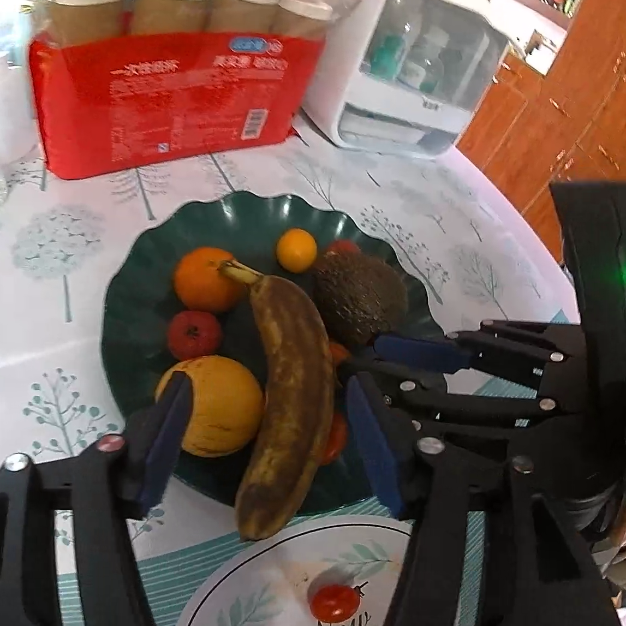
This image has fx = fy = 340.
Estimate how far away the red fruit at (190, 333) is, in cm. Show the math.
True size ≈ 3.2 cm
Endpoints: (167, 339), (220, 327)
Size in the image = sqrt((220 - 167)^2 + (339 - 327)^2) = 54 px
Distance = focal length * true size / size in the image = 340 * 3.2 / 54 = 20.1 cm
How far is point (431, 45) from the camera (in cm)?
29.9
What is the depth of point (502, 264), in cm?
36.3
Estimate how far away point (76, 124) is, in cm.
22.3
